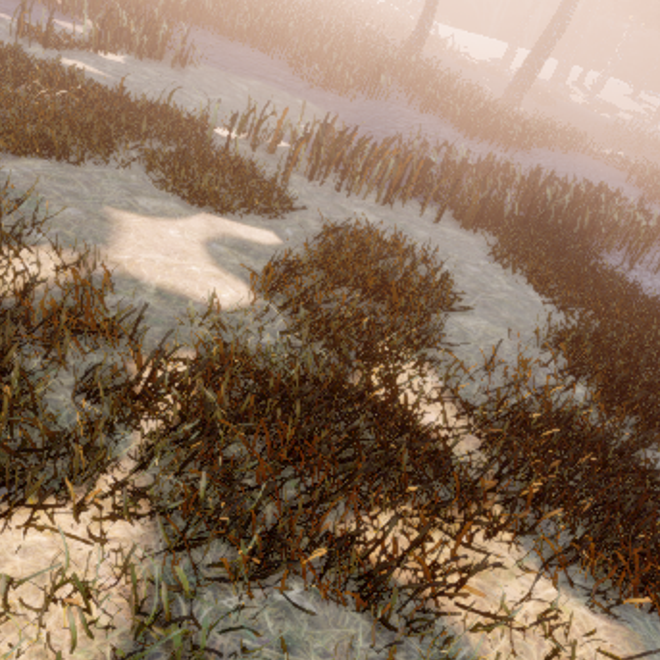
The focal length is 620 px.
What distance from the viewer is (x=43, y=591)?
3521 mm

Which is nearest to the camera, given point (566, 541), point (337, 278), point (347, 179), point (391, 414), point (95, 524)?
point (95, 524)

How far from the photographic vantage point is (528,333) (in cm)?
969

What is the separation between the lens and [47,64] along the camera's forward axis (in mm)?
12986

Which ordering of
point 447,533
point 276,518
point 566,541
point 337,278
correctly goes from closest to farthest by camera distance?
point 276,518, point 447,533, point 566,541, point 337,278

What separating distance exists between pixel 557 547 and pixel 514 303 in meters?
5.86

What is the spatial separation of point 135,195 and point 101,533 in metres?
6.23

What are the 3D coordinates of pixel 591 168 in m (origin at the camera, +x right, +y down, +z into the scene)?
(14.01, -8.68, 33.81)

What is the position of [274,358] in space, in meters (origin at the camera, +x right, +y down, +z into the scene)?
(-0.58, 0.29, 6.19)

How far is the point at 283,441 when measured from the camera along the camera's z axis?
203 inches

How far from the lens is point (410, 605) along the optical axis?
439 centimetres

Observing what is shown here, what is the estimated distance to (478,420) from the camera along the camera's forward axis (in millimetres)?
6896

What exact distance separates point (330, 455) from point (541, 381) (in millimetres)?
4336

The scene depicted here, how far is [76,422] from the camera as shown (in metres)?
4.77

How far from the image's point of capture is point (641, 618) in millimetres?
5096

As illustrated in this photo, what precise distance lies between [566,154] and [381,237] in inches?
1150

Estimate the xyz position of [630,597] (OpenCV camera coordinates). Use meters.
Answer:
(2.52, 2.26, 5.27)

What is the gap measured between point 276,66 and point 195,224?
18267 mm

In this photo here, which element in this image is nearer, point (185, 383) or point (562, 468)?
point (185, 383)

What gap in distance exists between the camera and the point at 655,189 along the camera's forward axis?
102ft

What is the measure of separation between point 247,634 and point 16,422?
2311 millimetres

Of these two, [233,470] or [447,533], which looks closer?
[233,470]
